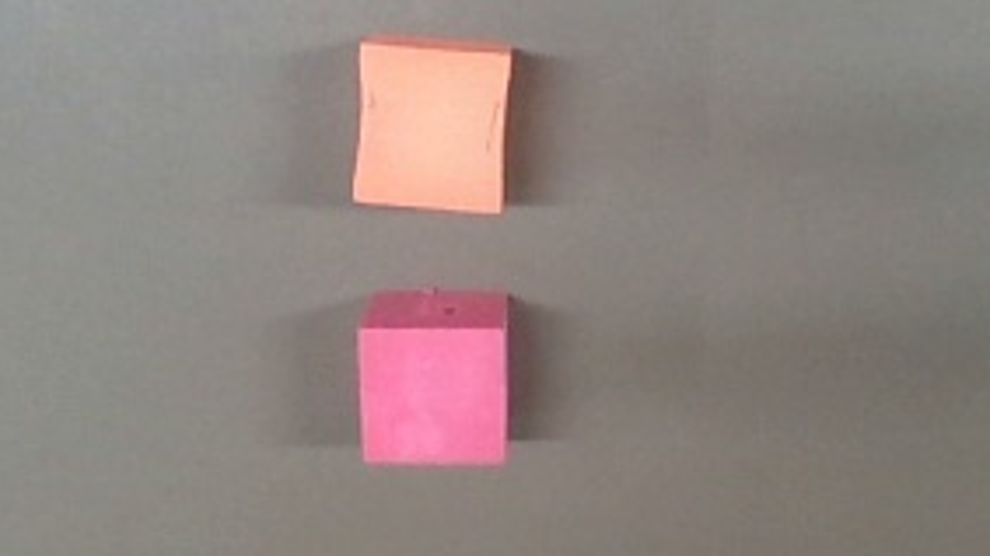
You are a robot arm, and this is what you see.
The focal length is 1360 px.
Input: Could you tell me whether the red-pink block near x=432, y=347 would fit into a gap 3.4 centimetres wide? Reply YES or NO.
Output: NO
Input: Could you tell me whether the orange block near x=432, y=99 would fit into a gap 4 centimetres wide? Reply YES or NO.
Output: NO
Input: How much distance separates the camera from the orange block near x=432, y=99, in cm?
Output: 53.2 centimetres
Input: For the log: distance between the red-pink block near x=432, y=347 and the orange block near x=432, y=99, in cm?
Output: 10.1 centimetres
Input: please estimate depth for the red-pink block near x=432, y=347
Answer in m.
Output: 0.554 metres
